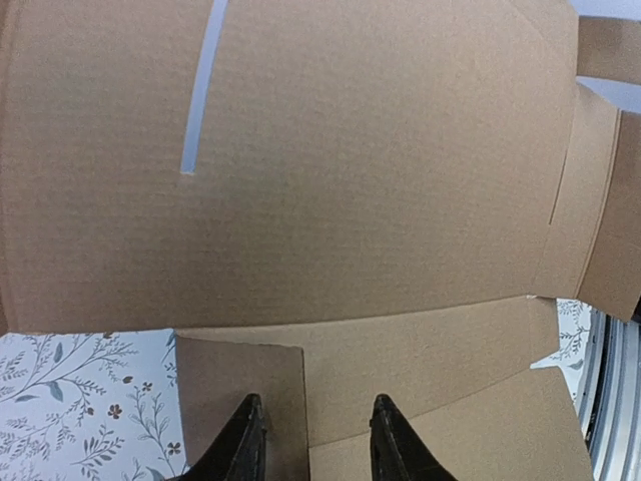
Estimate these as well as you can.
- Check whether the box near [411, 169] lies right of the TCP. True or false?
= True
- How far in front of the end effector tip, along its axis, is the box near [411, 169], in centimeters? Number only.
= 7.4
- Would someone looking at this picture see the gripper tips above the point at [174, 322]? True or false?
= False
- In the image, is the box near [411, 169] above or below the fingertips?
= Above
